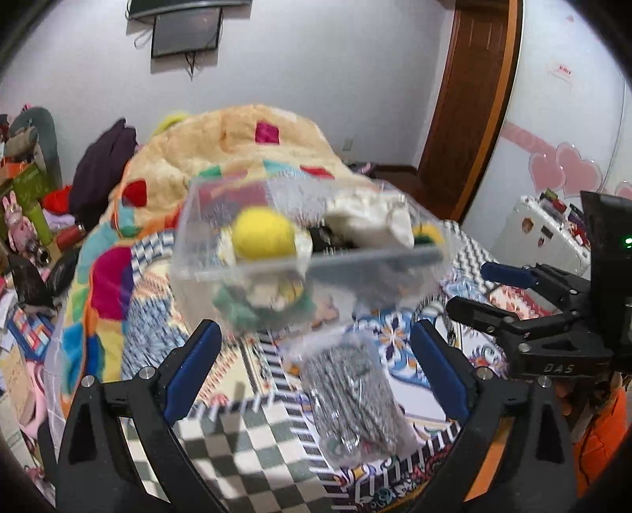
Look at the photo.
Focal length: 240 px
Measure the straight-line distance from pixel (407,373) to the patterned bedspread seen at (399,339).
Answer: approx. 4 cm
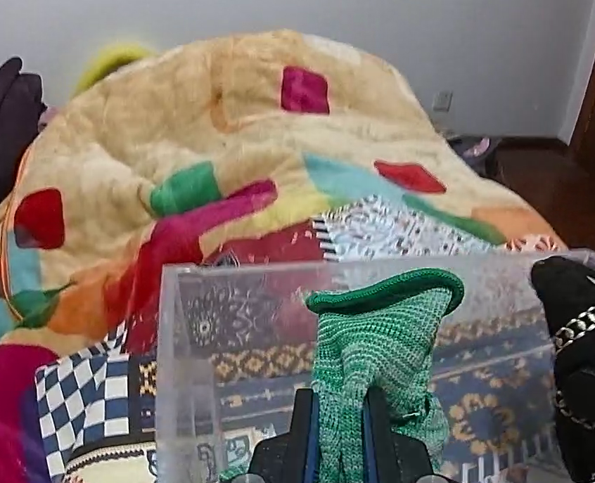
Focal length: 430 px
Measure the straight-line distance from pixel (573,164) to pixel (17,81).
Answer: approx. 243 cm
